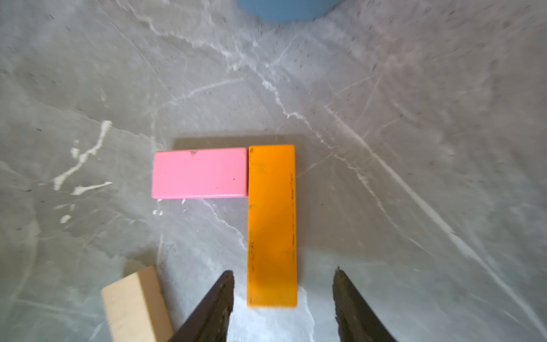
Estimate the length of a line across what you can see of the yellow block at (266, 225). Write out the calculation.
Actual size ≈ 2.7 cm
Endpoints: (248, 225), (295, 226)
Size in the image = √((295 - 248)² + (226 - 225)²) = 47 px
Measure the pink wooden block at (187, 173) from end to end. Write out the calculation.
Actual size ≈ 6.0 cm
Endpoints: (152, 174), (247, 172)
Size in the image = √((247 - 152)² + (174 - 172)²) = 95 px
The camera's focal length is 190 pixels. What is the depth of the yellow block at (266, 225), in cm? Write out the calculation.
Depth = focal length × actual size / size in the image = 190 × 2.7 / 47 = 10.9 cm
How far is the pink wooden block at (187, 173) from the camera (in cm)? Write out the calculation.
Depth = focal length × actual size / size in the image = 190 × 6.0 / 95 = 12.0 cm
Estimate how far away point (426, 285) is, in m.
0.112
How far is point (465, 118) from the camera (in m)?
0.124
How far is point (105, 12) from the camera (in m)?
0.158
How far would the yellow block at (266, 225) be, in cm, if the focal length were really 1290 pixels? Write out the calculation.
Depth = focal length × actual size / size in the image = 1290 × 2.7 / 47 = 74.1 cm
